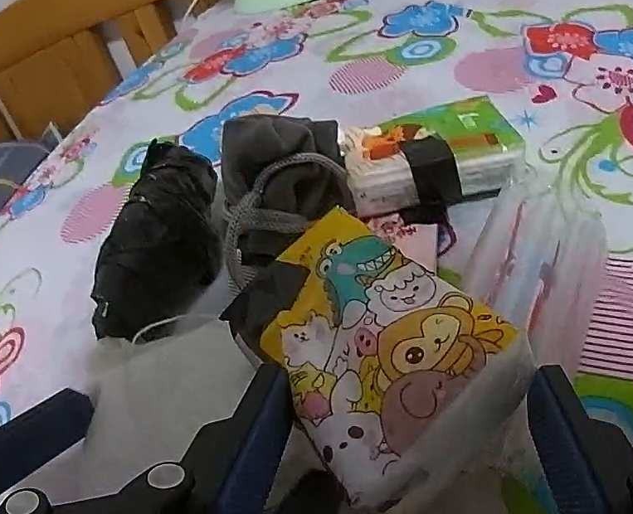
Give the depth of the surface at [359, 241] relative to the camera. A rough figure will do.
13 cm or so.
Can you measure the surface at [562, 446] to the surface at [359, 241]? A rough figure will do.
About 7 cm.
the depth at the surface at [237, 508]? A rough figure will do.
About 8 cm from the camera.
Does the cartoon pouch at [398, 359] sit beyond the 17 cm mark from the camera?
no
